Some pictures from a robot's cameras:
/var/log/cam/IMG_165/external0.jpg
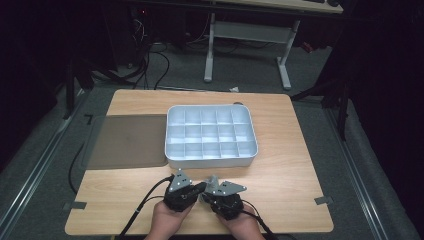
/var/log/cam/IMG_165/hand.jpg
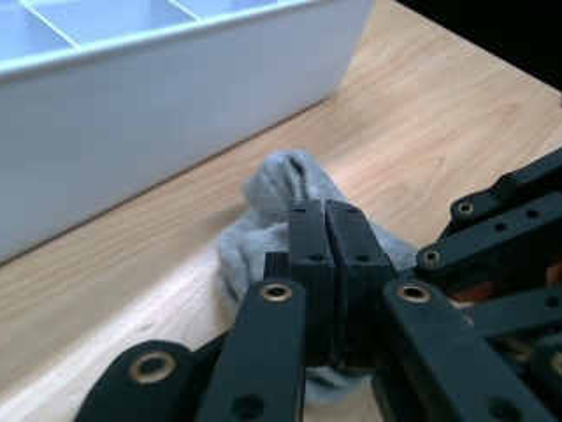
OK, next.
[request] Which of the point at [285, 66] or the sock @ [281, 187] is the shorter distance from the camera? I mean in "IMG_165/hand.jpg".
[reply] The sock @ [281, 187]
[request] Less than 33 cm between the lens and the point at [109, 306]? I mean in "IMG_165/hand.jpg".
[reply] Yes
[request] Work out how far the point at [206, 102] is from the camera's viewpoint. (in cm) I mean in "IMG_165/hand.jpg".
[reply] 16.8 cm
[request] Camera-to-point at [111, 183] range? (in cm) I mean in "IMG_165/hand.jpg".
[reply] 15.7 cm
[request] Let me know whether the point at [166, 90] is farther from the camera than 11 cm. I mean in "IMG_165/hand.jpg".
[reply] Yes
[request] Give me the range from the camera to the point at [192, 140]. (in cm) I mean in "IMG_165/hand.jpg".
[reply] 17.8 cm
